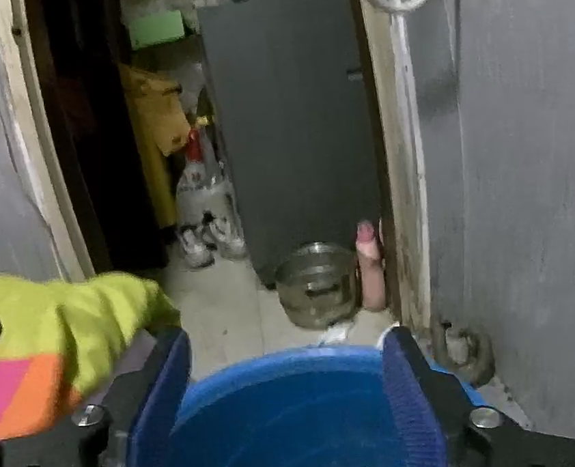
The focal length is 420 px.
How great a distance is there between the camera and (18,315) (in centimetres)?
27.9

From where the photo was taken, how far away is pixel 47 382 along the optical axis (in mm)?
216

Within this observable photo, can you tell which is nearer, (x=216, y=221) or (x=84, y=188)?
(x=84, y=188)

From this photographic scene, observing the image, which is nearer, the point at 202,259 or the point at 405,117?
the point at 405,117

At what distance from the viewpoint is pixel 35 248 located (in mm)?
765

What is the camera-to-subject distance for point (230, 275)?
1427mm

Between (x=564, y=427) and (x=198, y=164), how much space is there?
1502mm

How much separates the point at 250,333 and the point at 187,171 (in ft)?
2.65

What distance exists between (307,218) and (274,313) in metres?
0.28

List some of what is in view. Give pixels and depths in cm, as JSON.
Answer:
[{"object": "round blue plastic bucket", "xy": [215, 453], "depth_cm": 34.0}]

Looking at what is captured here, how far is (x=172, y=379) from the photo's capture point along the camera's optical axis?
0.10m

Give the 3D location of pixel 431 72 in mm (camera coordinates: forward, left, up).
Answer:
(717, -272, 301)

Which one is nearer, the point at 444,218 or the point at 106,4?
the point at 444,218

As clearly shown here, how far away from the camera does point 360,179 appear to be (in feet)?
3.85

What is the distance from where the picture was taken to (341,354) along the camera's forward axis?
0.36m

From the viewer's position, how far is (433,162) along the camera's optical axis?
78.5 cm

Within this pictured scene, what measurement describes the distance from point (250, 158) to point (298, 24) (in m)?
0.39

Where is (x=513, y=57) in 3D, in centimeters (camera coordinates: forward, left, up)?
(52.0, -33.7, 25.9)
